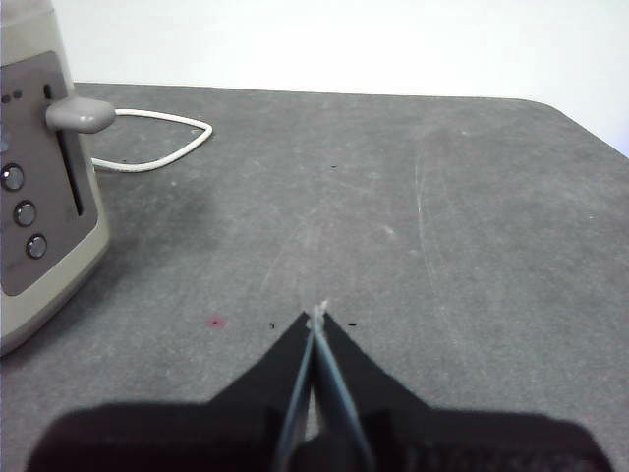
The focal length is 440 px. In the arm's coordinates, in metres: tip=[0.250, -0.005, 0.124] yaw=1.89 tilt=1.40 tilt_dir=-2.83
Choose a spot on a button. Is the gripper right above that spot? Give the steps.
Button: pixel (25, 213)
Going straight down, the gripper lands: below the picture
Gap right in the picture ~ -0.151 m
Gap up in the picture ~ 0.101 m
Picture right, in the arm's axes = (cos(yaw), sin(yaw)) = (cos(1.89), sin(1.89)) = (-0.314, 0.949)
Picture up, in the arm's axes = (-sin(yaw), cos(yaw)) = (-0.949, -0.314)
Move = gap right * picture right + gap up * picture up = -0.151 * (-0.314, 0.949) + 0.101 * (-0.949, -0.314) = (-0.048, -0.175) m
Target = tip + move = (0.250, -0.005) + (-0.048, -0.175) = (0.202, -0.180) m
Length of the move = sqrt((-0.048)**2 + (-0.175)**2) = 0.181 m
Lined up (within 0.02 m)? 0.181 >= 0.02, so no
